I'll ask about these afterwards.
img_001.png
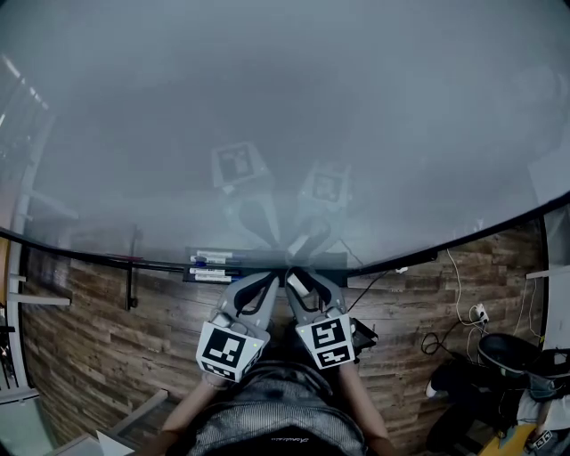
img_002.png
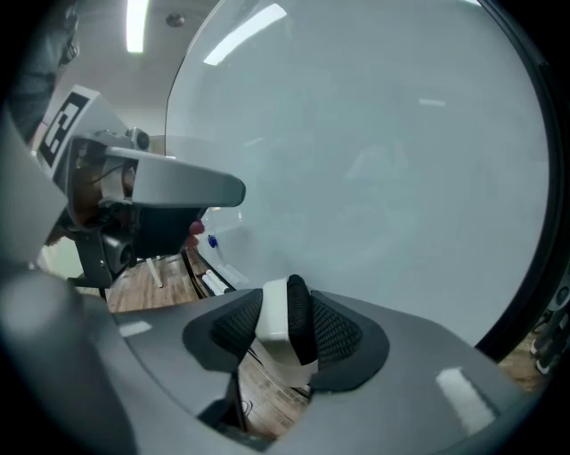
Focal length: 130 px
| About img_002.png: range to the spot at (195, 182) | 7.7 centimetres. |
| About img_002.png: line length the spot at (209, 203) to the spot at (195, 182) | 1.7 centimetres. |
